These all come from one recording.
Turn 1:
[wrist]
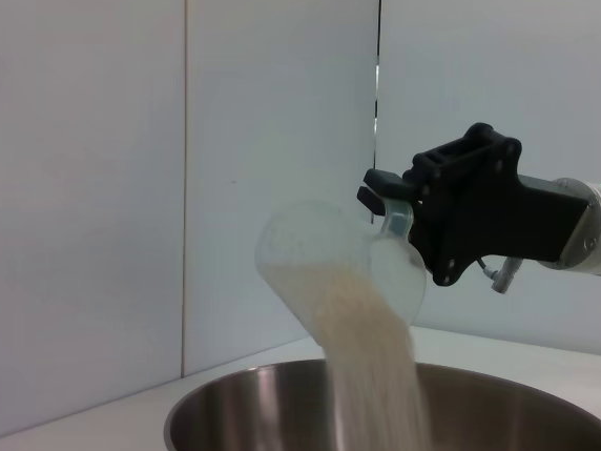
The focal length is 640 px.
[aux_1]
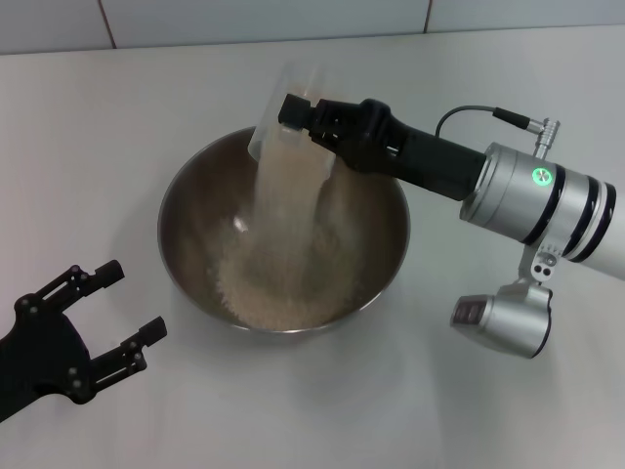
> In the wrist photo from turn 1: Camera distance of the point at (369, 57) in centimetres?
94.4
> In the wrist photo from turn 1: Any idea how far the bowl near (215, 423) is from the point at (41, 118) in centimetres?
29.8
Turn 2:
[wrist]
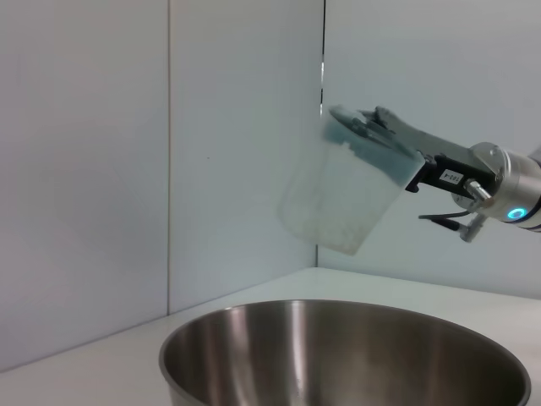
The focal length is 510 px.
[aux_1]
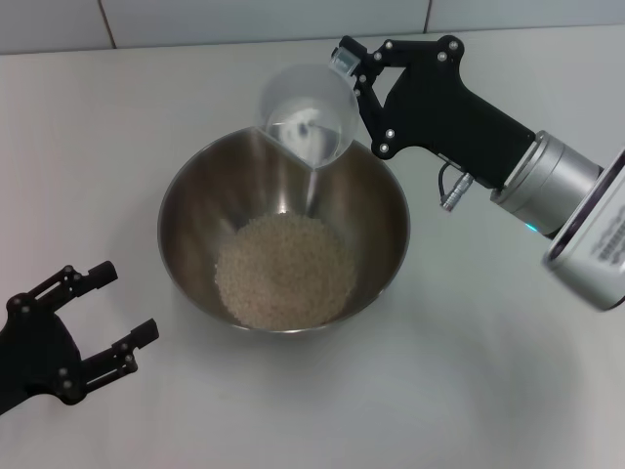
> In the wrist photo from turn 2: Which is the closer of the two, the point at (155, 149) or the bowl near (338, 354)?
bowl near (338, 354)
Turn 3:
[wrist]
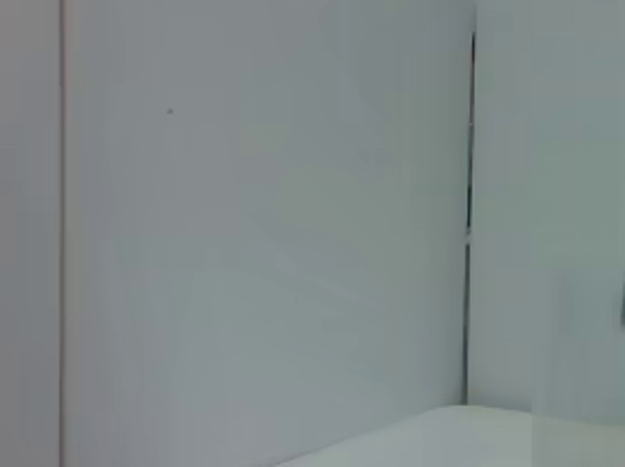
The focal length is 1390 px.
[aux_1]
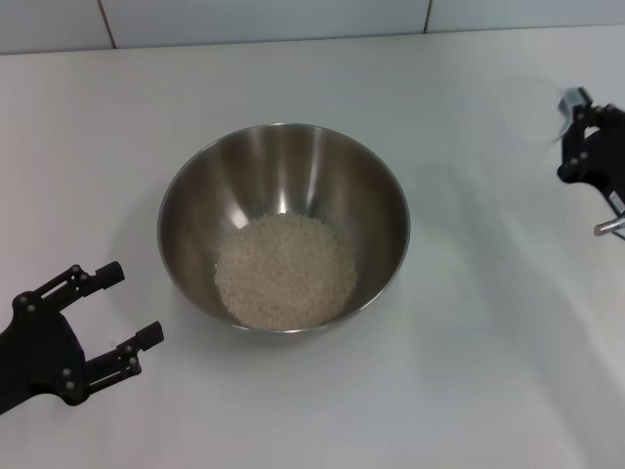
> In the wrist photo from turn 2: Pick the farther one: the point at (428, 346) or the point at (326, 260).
point at (326, 260)
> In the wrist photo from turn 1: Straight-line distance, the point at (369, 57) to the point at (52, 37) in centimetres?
52.9
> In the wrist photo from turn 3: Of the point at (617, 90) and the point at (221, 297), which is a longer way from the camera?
point at (617, 90)
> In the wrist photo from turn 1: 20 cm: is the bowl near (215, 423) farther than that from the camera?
yes
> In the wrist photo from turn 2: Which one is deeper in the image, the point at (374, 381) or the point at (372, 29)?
point at (372, 29)
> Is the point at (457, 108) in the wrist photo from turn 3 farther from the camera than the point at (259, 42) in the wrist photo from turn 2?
yes
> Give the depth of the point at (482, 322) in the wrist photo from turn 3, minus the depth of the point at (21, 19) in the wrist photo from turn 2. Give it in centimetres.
50.3
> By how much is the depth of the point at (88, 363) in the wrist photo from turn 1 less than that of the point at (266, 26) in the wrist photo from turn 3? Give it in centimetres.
20.2
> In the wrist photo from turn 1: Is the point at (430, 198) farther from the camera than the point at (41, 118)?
no
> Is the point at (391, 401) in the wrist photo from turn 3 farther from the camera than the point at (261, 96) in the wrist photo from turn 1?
yes
